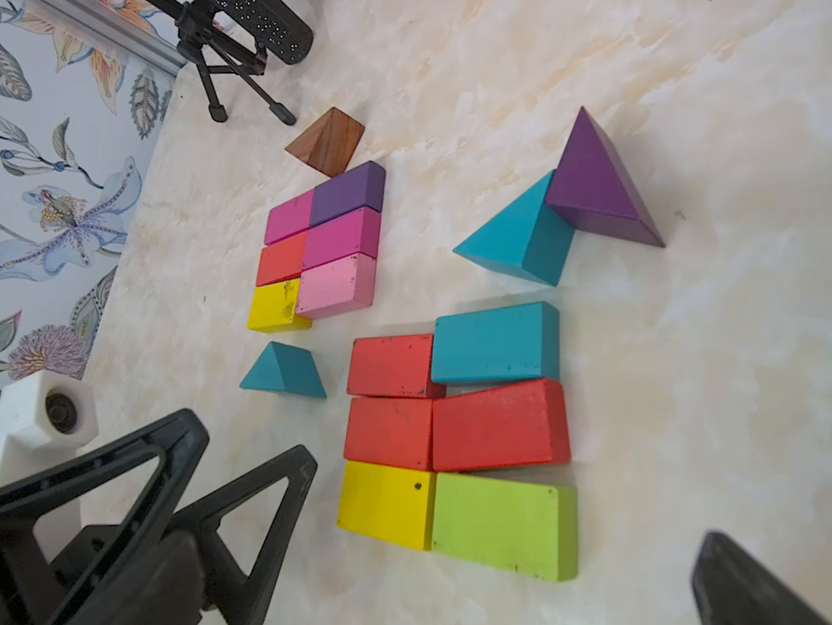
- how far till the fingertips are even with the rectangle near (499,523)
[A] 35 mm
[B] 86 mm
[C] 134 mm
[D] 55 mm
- B
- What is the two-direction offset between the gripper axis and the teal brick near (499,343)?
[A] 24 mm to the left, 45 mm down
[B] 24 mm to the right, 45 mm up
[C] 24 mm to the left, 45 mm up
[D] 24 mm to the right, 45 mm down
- D
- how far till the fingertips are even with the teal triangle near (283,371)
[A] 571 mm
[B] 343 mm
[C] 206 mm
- C
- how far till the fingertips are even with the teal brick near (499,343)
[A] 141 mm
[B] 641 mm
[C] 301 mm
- A
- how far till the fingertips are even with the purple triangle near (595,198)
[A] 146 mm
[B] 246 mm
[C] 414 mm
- A
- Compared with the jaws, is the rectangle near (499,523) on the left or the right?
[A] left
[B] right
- B
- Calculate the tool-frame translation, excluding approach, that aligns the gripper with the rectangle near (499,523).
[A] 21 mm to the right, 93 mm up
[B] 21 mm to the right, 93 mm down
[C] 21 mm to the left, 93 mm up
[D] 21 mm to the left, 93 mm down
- B
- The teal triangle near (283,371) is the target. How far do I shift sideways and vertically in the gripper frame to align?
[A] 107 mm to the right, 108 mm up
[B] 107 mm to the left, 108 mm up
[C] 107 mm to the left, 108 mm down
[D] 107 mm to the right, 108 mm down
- C
